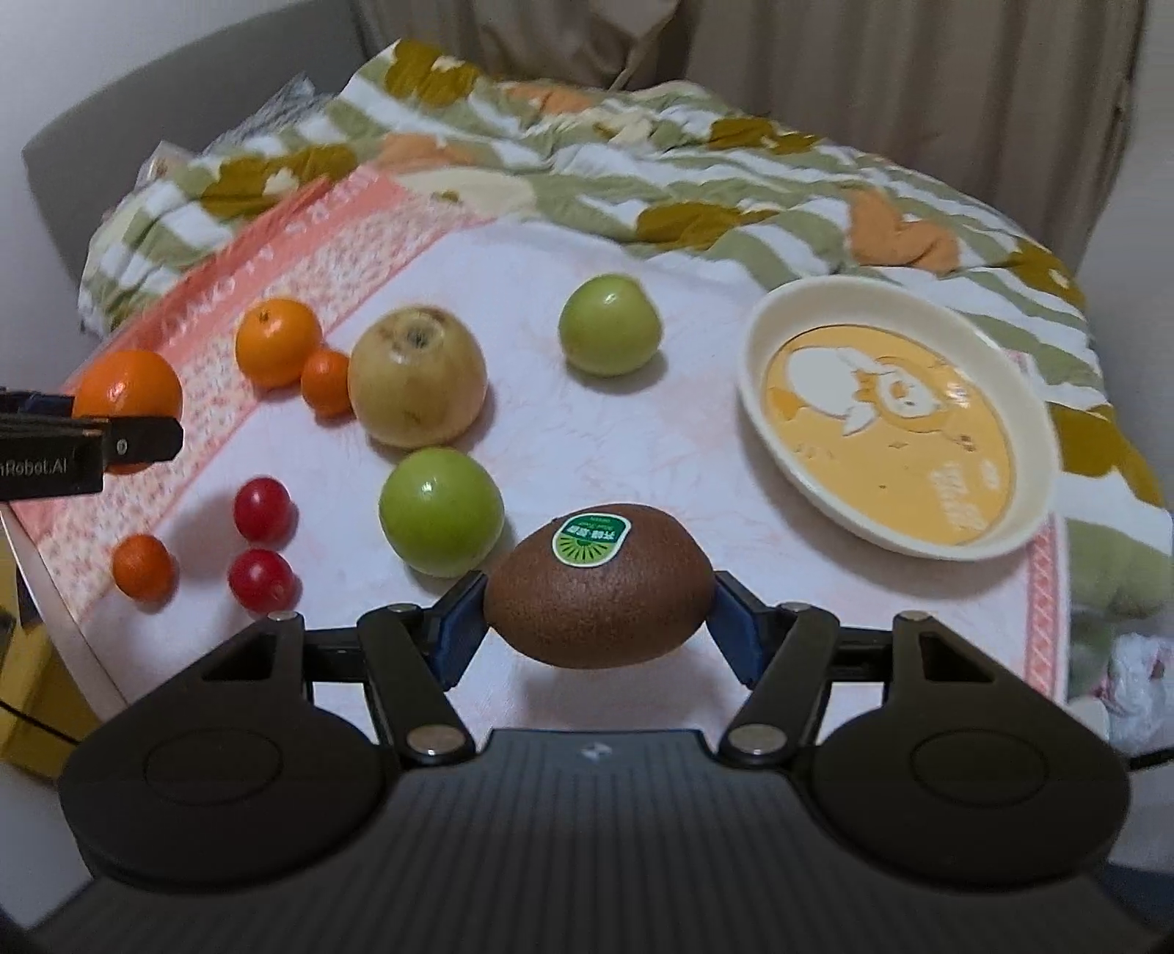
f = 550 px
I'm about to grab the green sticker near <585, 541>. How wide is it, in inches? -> Approximately 0.6 in
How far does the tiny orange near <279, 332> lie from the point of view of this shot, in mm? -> Approximately 281 mm
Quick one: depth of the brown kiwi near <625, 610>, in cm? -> Approximately 11.7 cm
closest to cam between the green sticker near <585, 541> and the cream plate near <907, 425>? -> The green sticker
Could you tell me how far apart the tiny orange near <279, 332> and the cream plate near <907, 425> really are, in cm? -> Approximately 36.8 cm
